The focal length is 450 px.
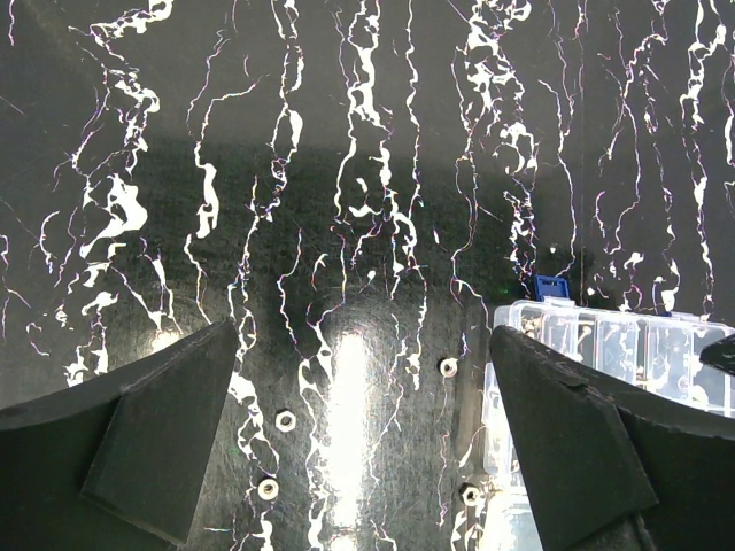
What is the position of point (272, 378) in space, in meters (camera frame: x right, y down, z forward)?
(-0.066, 0.068, 0.309)

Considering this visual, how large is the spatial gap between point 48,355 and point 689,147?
54.3 centimetres

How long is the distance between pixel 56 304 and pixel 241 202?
0.134 meters

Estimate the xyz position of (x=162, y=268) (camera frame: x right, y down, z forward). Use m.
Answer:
(-0.138, -0.008, 0.298)

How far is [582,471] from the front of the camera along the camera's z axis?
0.089m

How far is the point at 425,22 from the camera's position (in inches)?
14.11

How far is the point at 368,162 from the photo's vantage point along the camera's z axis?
0.338 m

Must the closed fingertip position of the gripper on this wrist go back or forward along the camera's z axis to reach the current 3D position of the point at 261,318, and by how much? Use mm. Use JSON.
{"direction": "forward", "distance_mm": 161}

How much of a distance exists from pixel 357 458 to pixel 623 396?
25.9 cm

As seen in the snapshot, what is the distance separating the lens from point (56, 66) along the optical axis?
0.294 meters

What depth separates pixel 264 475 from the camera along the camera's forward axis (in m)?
0.302

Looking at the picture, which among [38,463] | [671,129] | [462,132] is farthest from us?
[671,129]

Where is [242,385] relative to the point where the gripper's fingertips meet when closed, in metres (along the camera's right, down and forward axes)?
(-0.084, 0.052, 0.155)

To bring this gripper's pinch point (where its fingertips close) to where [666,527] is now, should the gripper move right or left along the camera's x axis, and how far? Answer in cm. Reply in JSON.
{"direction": "right", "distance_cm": 4.7}

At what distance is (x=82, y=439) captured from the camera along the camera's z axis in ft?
0.233

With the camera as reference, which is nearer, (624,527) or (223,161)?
(624,527)

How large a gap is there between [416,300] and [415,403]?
3.00 inches

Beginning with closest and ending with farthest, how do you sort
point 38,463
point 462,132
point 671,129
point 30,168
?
point 38,463 < point 30,168 < point 462,132 < point 671,129

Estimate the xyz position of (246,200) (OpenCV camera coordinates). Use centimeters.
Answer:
(-8.6, -5.6, 31.5)

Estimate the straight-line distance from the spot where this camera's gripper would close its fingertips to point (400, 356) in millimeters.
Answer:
187

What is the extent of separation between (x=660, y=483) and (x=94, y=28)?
386 millimetres

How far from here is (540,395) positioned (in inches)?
4.36

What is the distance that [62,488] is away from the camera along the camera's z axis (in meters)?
0.067

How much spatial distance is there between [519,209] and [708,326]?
6.99 inches

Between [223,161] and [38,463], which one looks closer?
[38,463]

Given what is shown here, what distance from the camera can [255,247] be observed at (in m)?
0.313

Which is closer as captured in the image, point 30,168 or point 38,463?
point 38,463
